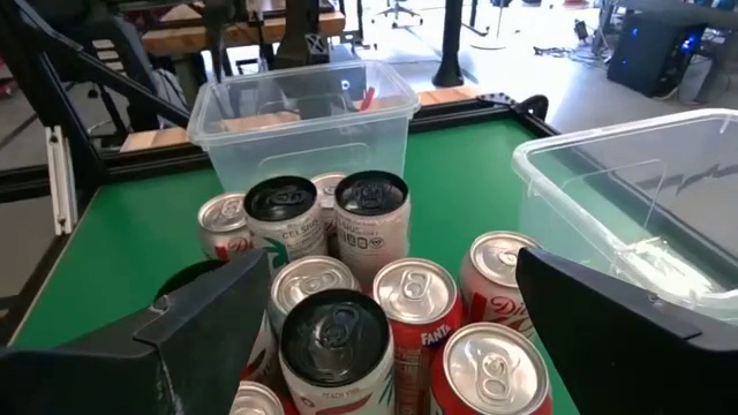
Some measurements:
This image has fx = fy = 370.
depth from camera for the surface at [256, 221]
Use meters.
About 0.259 meters.

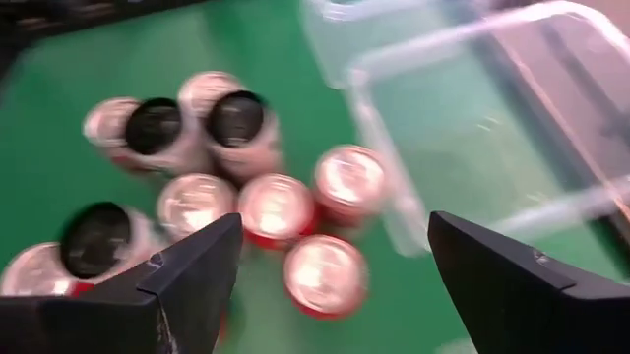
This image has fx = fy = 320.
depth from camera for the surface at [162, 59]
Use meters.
About 0.487 meters.

